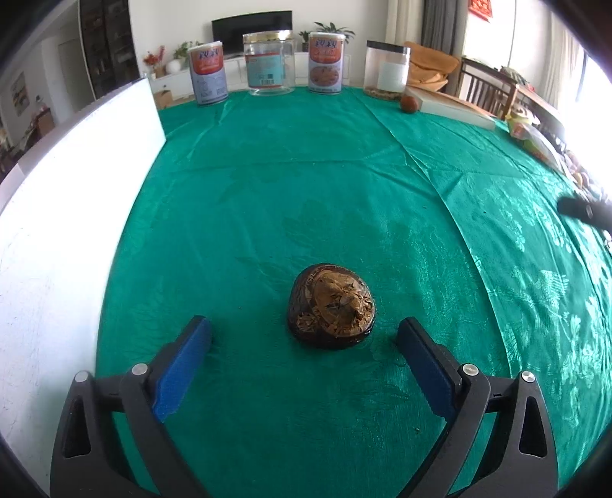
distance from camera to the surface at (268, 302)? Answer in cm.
approx. 12.6 cm
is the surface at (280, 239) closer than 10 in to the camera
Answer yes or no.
yes
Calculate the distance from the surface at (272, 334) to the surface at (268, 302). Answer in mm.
approx. 18 mm
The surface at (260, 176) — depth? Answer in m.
approx. 0.194 m
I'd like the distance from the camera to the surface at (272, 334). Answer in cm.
approx. 11.5 cm
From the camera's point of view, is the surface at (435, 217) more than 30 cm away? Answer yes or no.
no
